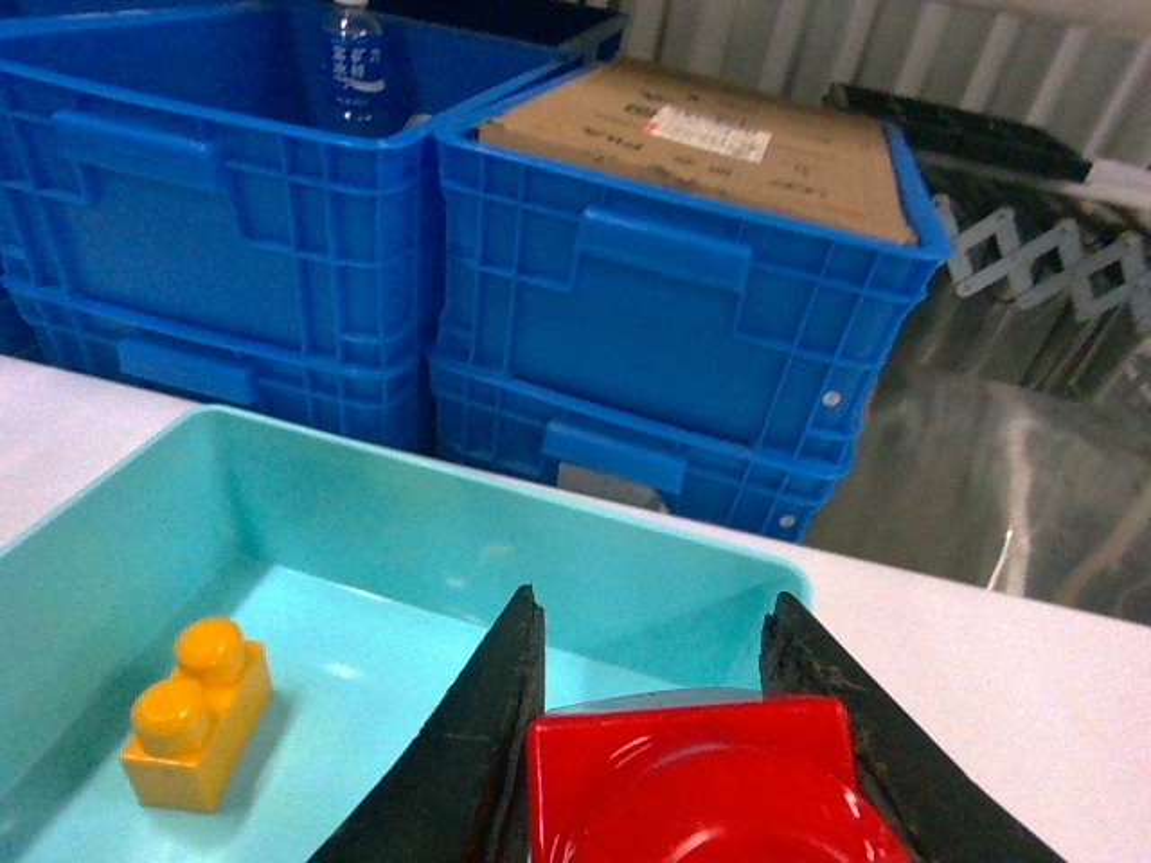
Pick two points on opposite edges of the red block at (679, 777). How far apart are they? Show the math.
Physical size ≈ 3.1 cm
Opposite edges: (527, 777), (856, 777)
Apparent size = 856 − 527 = 329 px
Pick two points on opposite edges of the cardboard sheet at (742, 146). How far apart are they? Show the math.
Physical size ≈ 28.1 cm
Opposite edges: (541, 96), (897, 186)
Apparent size = √((897 − 541)² + (186 − 96)²) = 367 px
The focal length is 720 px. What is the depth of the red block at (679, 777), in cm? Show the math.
Distance = focal length × physical size ÷ apparent size = 720 × 3.1 ÷ 329 = 6.8 cm
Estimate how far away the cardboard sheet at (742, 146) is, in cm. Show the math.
Distance = focal length × physical size ÷ apparent size = 720 × 28.1 ÷ 367 = 55.1 cm
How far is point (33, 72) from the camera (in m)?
0.42
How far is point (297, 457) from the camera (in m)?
0.37
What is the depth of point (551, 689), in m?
0.08
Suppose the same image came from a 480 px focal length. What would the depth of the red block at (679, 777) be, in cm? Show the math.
Distance = focal length × physical size ÷ apparent size = 480 × 3.1 ÷ 329 = 4.5 cm
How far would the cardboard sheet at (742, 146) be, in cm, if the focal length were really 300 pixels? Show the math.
Distance = focal length × physical size ÷ apparent size = 300 × 28.1 ÷ 367 = 23.0 cm
